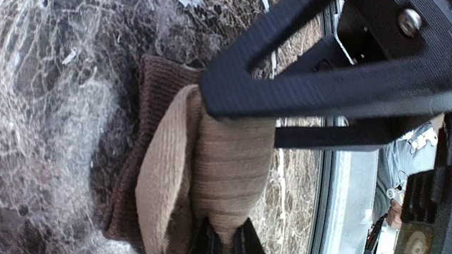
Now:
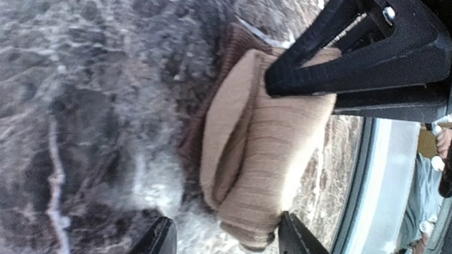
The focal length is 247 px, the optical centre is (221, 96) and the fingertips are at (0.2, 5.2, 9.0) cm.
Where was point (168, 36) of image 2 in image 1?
[69, 115]
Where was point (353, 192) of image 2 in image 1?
[322, 197]
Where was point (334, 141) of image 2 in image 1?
[296, 159]
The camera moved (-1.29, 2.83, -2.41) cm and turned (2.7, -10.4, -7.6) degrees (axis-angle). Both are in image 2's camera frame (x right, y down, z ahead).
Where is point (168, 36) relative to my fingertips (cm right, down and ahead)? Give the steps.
In image 1: (69, 115)
Lens distortion: noticeable, but triangulation still works here
Corrected for the turn = (69, 115) rotated by (-2.7, 10.4, 7.6) degrees = (123, 109)
Parallax in y = 109 - 36 = 73 px
Pixels from centre = 109 - 96 = 13 px
Depth = (focal length × move down - pixels from centre × move ahead) / parallax = (247 × 2.83 - 13 × (-2.41)) / 73 = (699.01 - (-31.33)) / 73 = 730.34 / 73 = 10.0 cm
Right of the camera = (x - centre x) × depth / focal length = (168 - 221) × 10.0 / 247 = -2.1 cm
Down from the camera = (y - centre y) × depth / focal length = (36 - 96) × 10.0 / 247 = -2.4 cm
From the fingertips = (right, down, depth) - fingertips = (-2.1, -2.4, 10.0) - (0.2, 5.2, 9.0) = (-2.3, -7.6, 1.0) cm
Would closing now pinch that exact spot? no
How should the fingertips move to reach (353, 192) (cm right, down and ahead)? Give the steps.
In image 1: (322, 197)
Lens distortion: noticeable, but triangulation still works here
Corrected for the turn = (322, 197) rotated by (-2.7, 10.4, 7.6) degrees = (365, 239)
Parallax in y = 239 - 192 = 47 px
Pixels from centre = 239 - 96 = 143 px
Depth = (focal length × move down - pixels from centre × move ahead) / parallax = (247 × 2.83 - 143 × (-2.41)) / 47 = (699.01 - (-344.63)) / 47 = 1043.64 / 47 = 22.2 cm
Right of the camera ≈ 13.9 cm
Down from the camera ≈ 10.1 cm
From the fingertips = (right, down, depth) - fingertips = (13.9, 10.1, 22.2) - (0.2, 5.2, 9.0) = (13.7, 4.9, 13.2) cm
Would closing now pinch that exact spot? no
